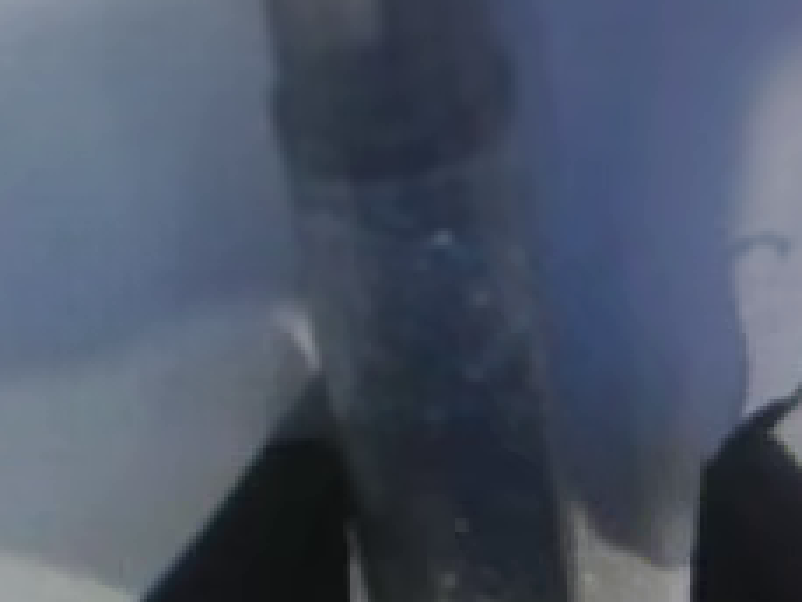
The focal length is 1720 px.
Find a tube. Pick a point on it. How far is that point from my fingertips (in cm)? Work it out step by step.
Where the fingertips would meet: pixel (518, 561), depth ≈ 12.0 cm
Tube: pixel (443, 484), depth ≈ 10.7 cm
Forward = object depth - fingertip depth = 10.7 - 12.0 = -1.3 cm
Right of the fingertips ≈ -0.5 cm
Down from the fingertips ≈ -0.8 cm
Straight-line distance = sqrt(forward^2 + right^2 + down^2) = sqrt((-1.3)^2 + (-0.5)^2 + (-0.8)^2) = 1.6 cm
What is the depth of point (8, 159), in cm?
10.2
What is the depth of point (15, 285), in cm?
10.6
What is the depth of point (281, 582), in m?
0.098
